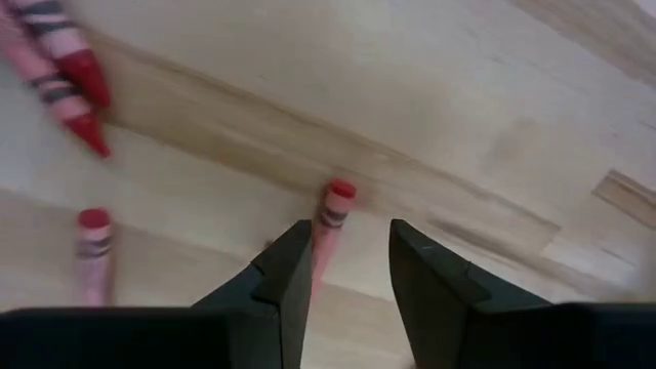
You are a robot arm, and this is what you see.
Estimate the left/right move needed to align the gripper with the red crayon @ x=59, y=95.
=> Measured sideways from the fingers, the position of the red crayon @ x=59, y=95 is 3.1 in left.
